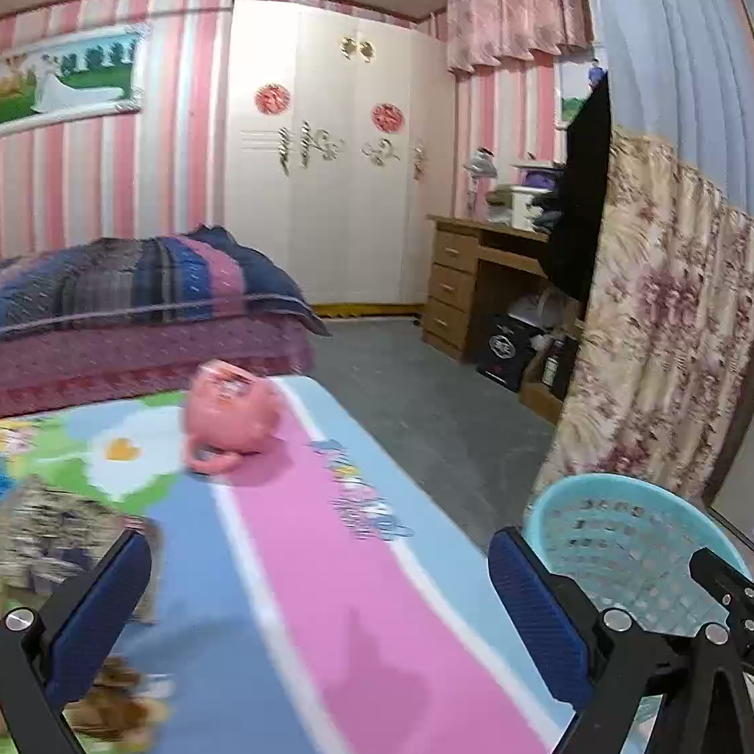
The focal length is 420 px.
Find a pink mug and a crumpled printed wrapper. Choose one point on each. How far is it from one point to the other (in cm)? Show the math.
Pink mug: at (230, 413), depth ≈ 34.8 cm
Crumpled printed wrapper: at (61, 527), depth ≈ 22.2 cm
Difference in the image plane ≈ 11.5 cm
Depth difference = 34.8 − 22.2 = 12.6 cm
Distance = √(difference in the image plane² + depth difference²) = √(11.5² + 12.6²) = 17.1 cm
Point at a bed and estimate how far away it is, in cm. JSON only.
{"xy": [48, 325], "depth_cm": 89.4}
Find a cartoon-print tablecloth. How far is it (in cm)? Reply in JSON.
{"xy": [317, 595], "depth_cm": 25.0}
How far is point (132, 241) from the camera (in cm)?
206.4
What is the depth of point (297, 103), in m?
1.948
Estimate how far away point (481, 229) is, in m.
1.729
